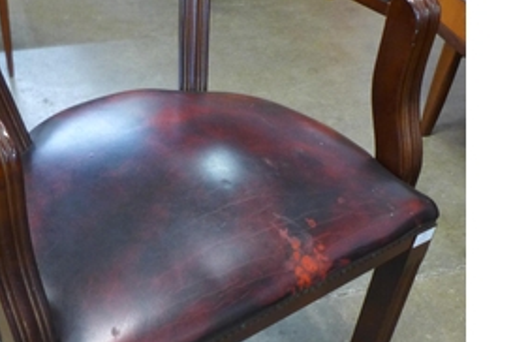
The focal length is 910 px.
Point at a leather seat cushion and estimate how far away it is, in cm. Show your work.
Position in the image: (190, 222)
Endpoints: (40, 267), (386, 170)
Size in the image = √((386 − 40)² + (267 − 170)²) = 359 px
True size ≈ 45.7 cm
Distance = focal length × true size ÷ size in the image = 910 × 45.7 ÷ 359 = 115.8 cm
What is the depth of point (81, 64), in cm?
235.8
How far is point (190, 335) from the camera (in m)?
1.056
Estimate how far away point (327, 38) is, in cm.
253.6
